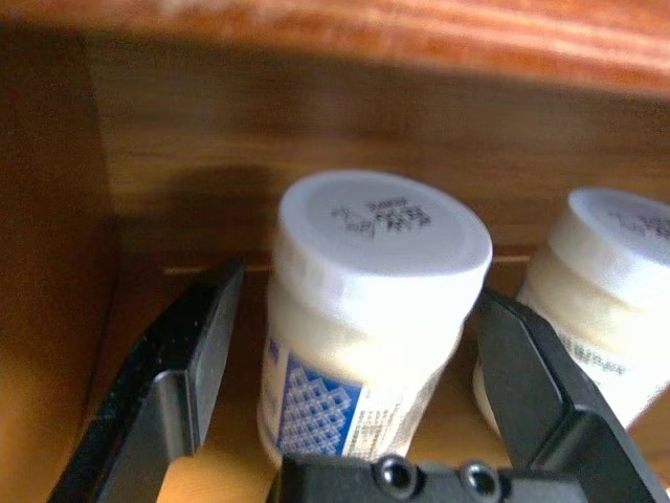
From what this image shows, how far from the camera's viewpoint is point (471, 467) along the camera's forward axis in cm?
6.0

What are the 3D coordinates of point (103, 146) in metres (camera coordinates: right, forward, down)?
(-0.090, 0.159, -0.042)

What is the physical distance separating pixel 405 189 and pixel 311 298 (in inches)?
1.70

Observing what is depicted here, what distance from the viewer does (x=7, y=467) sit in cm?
8.8

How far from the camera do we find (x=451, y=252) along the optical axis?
93mm

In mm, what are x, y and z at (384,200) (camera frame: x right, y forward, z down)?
(13, 107, -14)

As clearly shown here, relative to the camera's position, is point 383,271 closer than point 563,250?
Yes

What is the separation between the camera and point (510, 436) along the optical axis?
8.6 centimetres

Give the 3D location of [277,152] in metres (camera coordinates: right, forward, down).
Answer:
(-0.025, 0.180, -0.044)

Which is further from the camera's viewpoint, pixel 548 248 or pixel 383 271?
pixel 548 248

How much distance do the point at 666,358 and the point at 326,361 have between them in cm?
9.8

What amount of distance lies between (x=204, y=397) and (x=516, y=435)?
0.207ft

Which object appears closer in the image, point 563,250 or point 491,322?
point 491,322

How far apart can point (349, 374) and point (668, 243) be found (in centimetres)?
9.3

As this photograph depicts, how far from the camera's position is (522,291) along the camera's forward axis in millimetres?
137

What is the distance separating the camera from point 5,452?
0.283ft

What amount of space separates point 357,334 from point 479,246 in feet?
0.117

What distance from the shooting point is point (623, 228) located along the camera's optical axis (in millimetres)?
114

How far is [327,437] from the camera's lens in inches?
4.32

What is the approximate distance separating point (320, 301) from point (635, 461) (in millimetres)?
60

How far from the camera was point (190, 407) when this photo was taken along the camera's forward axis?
0.229 feet
